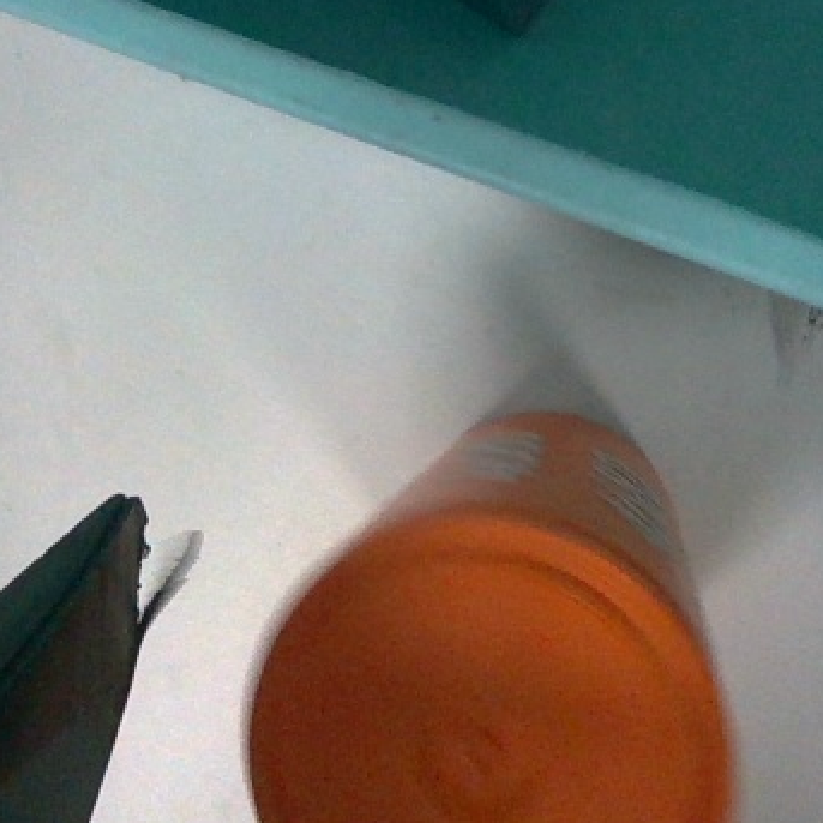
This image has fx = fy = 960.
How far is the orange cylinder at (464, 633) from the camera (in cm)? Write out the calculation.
Actual size ≈ 3.9 cm
Endpoints: (277, 633), (699, 633)
Apparent size = 699 - 277 = 422 px
Distance from the camera = focal length × actual size / apparent size = 960 × 3.9 / 422 = 8.9 cm
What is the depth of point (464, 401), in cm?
16.9
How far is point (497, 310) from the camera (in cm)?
16.9
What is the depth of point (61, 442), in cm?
18.7
